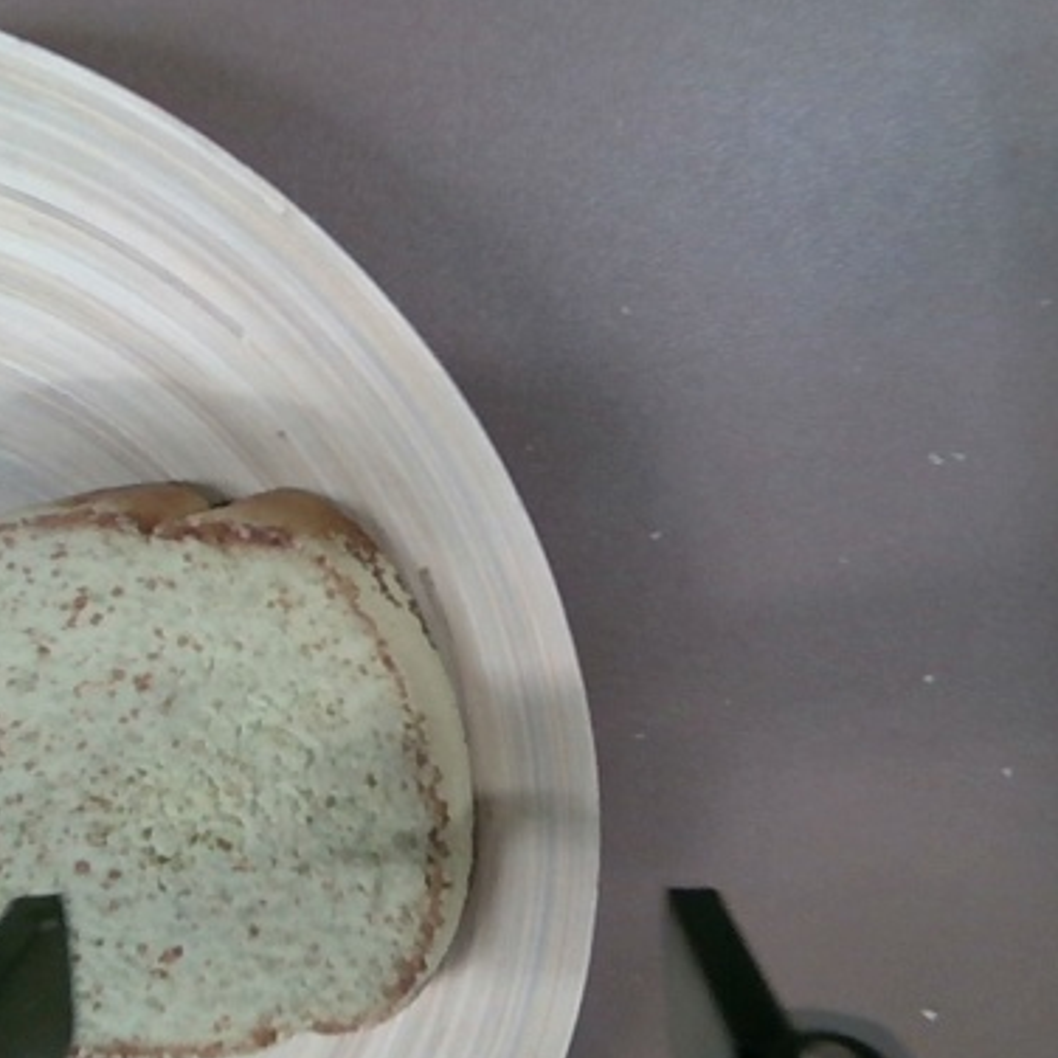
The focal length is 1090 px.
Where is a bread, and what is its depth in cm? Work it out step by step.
Pixel: (161, 707)
Opposite edges: (48, 507), (118, 1057)
Apparent size = sqrt((118 - 48)^2 + (1057 - 507)^2) = 554 px
Real size ≈ 10.9 cm
Distance = focal length * real size / apparent size = 1090 * 10.9 / 554 = 21.4 cm
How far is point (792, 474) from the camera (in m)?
0.226
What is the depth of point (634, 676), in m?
0.235
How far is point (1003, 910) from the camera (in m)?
0.240
